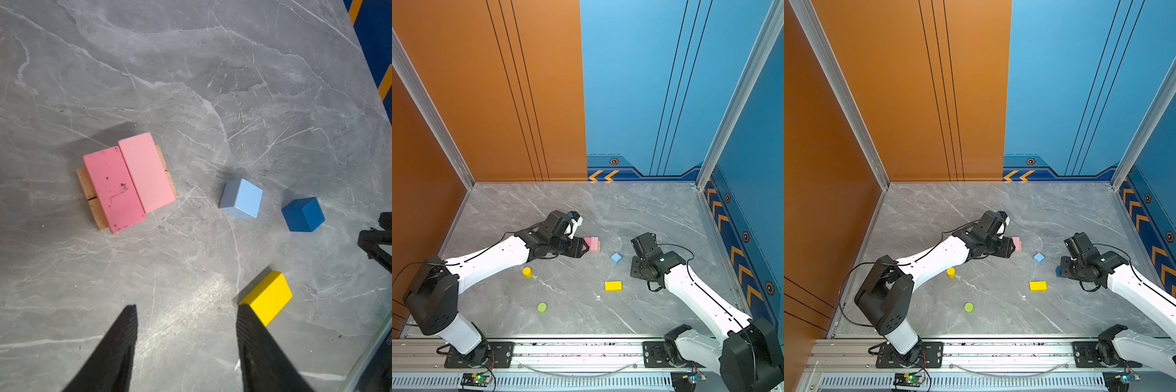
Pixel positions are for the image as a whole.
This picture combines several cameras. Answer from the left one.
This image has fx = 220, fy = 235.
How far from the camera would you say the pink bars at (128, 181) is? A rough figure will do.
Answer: The depth is 7 in.
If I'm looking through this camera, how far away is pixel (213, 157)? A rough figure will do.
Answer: Around 10 in.
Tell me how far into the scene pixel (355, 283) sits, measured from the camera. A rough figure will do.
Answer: That's 13 in.
